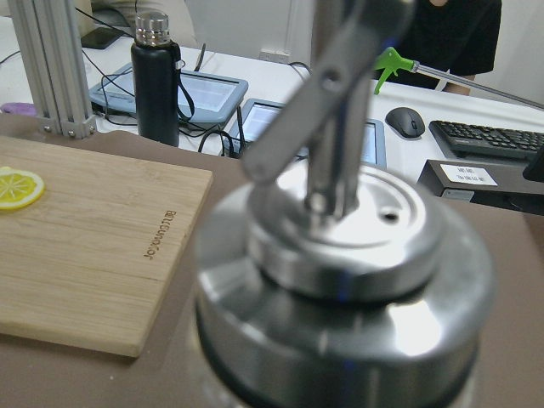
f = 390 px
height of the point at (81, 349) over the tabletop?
0.0 cm.

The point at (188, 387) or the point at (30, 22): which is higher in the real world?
The point at (30, 22).

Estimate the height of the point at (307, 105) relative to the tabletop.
24.7 cm.

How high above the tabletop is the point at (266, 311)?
18.7 cm.

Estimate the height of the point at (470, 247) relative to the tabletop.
19.4 cm.

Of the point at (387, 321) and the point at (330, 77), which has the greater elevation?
The point at (330, 77).

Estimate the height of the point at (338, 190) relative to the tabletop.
21.7 cm.

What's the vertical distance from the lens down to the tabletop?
29.6 cm.

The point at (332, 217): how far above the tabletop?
20.7 cm.

